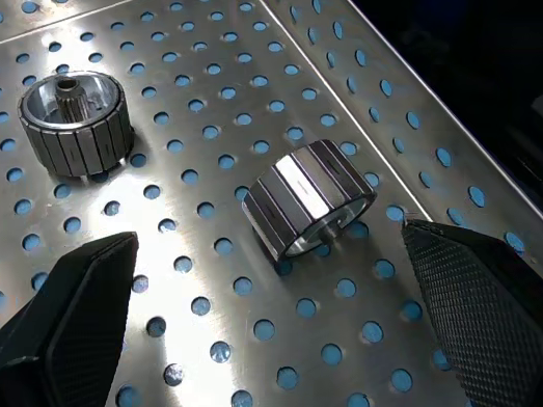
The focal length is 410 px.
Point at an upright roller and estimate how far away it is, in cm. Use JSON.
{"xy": [75, 125], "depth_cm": 13.8}
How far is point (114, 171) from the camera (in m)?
0.159
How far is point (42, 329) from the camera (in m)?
0.063
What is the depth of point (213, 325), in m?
0.135
